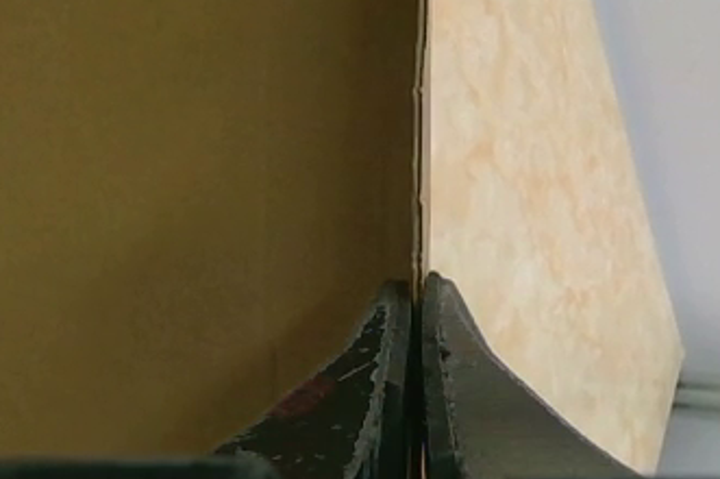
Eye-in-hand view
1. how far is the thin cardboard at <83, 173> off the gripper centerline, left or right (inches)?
left by 2.8
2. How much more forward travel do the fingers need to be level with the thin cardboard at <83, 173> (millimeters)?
35
